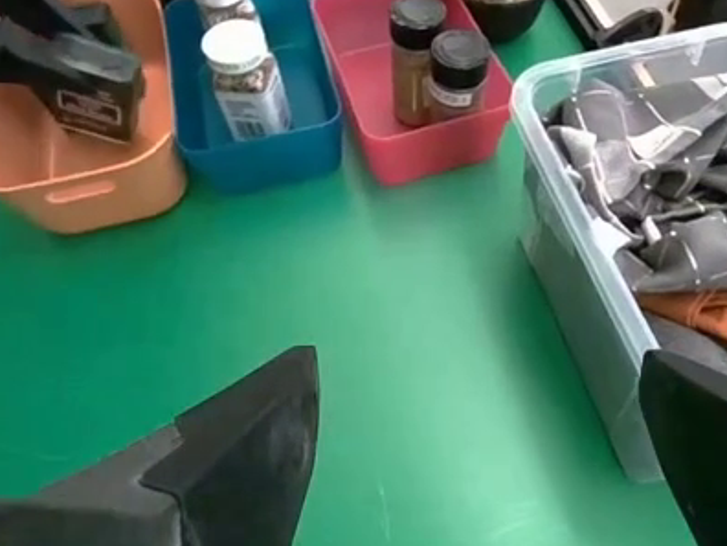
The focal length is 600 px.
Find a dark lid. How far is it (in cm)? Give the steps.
Location: (417, 10)
Edge pixels: (391, 21), (443, 21)
Apparent size = 443 - 391 = 52 px
Actual size ≈ 3.9 cm
Distance from the camera = focal length * actual size / apparent size = 600 * 3.9 / 52 = 45.0 cm
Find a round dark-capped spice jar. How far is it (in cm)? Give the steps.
Location: (454, 85)
Edge pixels: (451, 117), (463, 30)
Apparent size = sqrt((463 - 451)^2 + (117 - 30)^2) = 88 px
Actual size ≈ 6.4 cm
Distance from the camera = focal length * actual size / apparent size = 600 * 6.4 / 88 = 43.6 cm
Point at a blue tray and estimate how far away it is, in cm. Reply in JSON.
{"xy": [246, 166], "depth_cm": 47.3}
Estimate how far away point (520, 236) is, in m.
0.472
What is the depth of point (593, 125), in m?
0.351
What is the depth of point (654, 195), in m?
0.341
